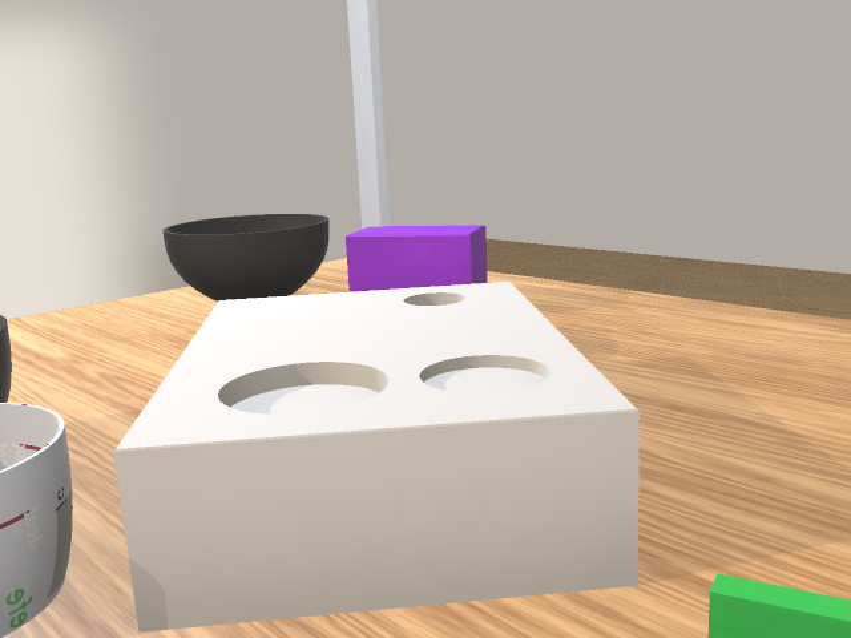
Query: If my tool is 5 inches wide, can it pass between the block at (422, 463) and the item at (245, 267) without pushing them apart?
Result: Yes
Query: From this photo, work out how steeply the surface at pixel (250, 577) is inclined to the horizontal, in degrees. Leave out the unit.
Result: 90
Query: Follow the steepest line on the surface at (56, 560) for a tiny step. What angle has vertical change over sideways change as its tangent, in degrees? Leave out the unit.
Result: 78
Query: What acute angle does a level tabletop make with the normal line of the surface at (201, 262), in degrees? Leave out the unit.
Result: 14
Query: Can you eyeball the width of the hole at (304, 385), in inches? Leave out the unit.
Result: 2
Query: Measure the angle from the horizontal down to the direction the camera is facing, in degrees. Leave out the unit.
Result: 13
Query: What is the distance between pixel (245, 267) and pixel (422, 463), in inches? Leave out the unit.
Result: 16
